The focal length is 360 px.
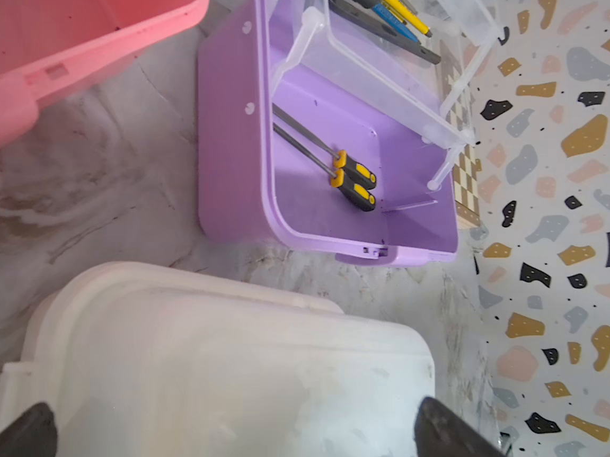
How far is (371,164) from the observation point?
0.41m

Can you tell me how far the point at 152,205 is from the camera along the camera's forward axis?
0.20 meters

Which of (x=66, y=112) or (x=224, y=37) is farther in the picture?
(x=224, y=37)

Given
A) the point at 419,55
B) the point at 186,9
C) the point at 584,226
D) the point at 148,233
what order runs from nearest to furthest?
the point at 186,9 → the point at 148,233 → the point at 419,55 → the point at 584,226

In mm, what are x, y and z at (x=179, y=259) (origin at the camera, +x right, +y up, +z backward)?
(-79, -18, -213)

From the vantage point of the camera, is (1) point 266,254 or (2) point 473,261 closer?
(1) point 266,254

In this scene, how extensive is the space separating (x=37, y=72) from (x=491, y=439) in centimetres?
74.6

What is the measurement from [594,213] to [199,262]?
64.1cm

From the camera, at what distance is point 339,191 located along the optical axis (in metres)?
0.36

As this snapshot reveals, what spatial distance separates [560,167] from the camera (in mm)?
651

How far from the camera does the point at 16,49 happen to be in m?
0.15

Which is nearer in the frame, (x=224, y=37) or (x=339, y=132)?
(x=224, y=37)

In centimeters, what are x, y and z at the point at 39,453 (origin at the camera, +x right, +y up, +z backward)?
(-6.3, -5.0, -7.6)

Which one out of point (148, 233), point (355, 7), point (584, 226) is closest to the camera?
point (148, 233)

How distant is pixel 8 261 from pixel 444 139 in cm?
33.5

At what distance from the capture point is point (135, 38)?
12.8 cm

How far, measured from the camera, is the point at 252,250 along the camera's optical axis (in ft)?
0.87

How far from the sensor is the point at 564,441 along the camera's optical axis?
2.176ft

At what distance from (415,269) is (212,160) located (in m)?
0.34

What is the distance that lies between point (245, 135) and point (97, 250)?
0.323 feet

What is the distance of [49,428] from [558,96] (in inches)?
30.24

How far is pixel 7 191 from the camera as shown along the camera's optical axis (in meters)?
0.14

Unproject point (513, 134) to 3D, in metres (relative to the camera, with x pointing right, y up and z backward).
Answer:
(0.342, 0.151, -0.683)
